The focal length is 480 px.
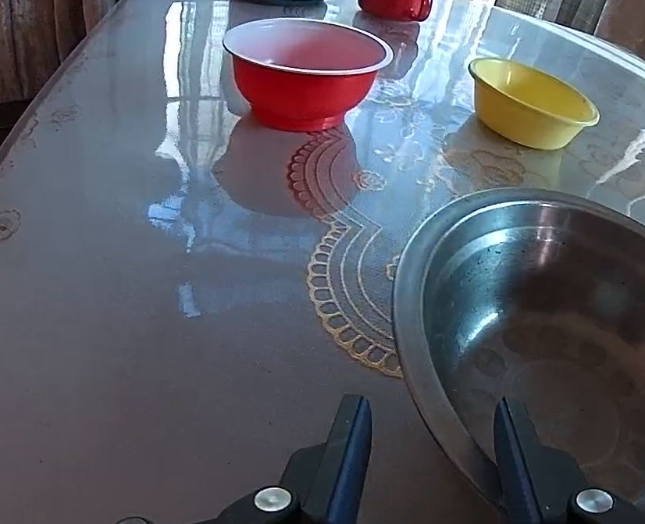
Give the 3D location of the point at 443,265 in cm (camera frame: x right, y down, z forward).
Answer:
(4.5, 0.1, 17.5)

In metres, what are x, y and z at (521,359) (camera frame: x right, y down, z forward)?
(0.089, 0.044, 0.200)

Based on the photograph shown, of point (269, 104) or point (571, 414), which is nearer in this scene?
point (571, 414)

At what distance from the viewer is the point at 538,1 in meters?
0.99

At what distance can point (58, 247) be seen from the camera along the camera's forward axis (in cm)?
21.9

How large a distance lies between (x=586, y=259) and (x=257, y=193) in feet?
0.58

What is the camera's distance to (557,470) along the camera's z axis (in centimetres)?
7.8

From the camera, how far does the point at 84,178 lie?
0.26 metres

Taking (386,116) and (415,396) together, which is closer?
(415,396)

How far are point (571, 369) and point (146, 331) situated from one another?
19.1 cm

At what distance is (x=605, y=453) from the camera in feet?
0.54

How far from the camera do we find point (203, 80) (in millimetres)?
361

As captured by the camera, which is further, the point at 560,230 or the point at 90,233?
the point at 90,233

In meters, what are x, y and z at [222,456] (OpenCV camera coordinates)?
(-0.038, 0.067, 0.159)

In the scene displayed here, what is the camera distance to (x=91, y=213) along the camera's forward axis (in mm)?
239

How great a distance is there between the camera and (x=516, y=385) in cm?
19.0

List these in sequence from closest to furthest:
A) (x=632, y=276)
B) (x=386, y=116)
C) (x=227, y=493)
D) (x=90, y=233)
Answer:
(x=227, y=493) → (x=632, y=276) → (x=90, y=233) → (x=386, y=116)

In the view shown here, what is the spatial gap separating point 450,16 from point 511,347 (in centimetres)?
60.2

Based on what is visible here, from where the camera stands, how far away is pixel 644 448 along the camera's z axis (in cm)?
16.6

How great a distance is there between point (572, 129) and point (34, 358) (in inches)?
14.74

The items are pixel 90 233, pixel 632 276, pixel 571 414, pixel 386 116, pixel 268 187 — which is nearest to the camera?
pixel 571 414

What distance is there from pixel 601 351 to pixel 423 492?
0.12 m

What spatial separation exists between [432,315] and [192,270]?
115 millimetres
